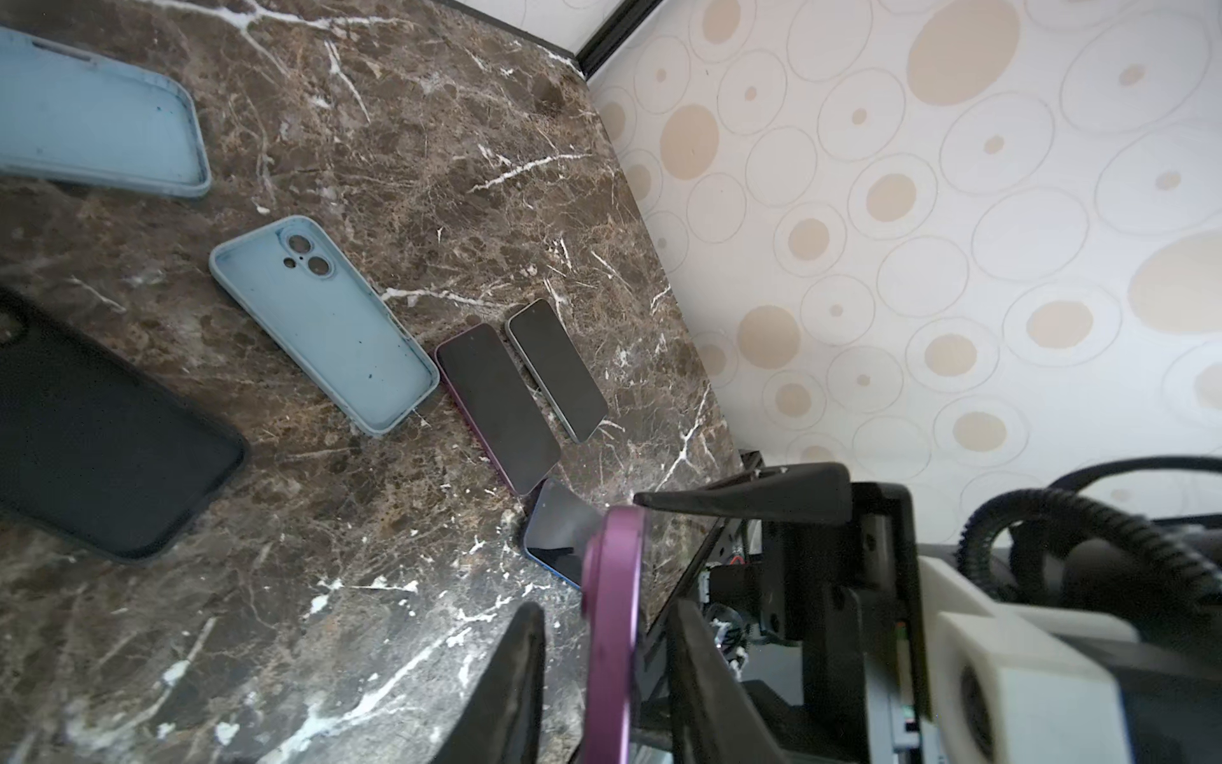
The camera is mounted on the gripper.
In image coordinates, is the black phone case @ x=116, y=459 located right or left of the light blue case @ x=324, y=316?
[A] right
[B] left
=> [B] left
Tell me whether the light blue case @ x=324, y=316 needs to go down or up in the image to reach the black phone case @ x=116, y=459.
[A] down
[B] up
=> [A] down
Would the robot find the light blue case @ x=324, y=316 too wide for its fingers, which open to 10 cm?
[A] Yes
[B] No
=> [B] No
